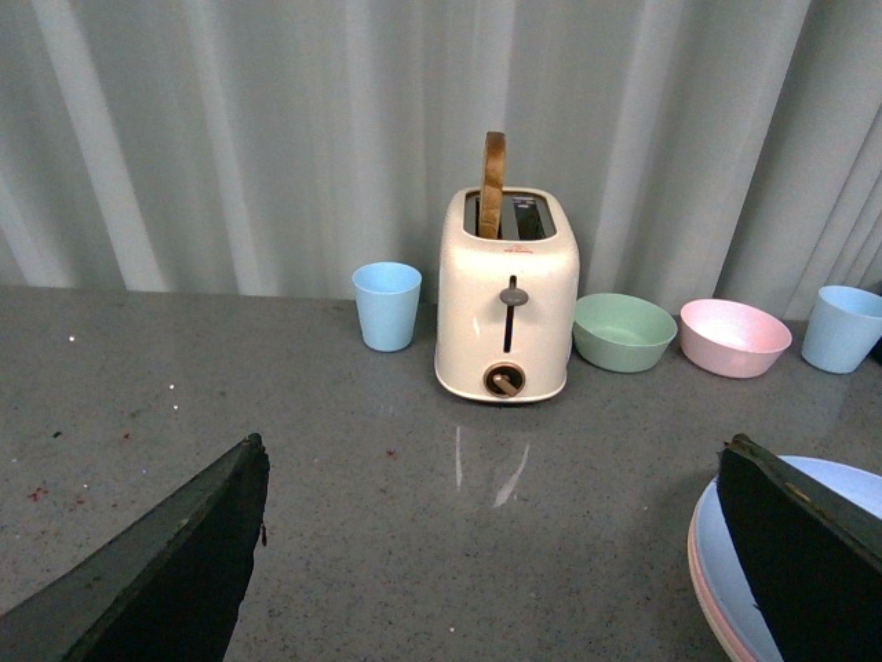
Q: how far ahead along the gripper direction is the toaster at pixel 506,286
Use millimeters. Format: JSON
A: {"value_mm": 361}
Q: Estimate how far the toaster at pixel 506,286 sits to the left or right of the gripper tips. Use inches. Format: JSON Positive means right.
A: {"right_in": 1.9}
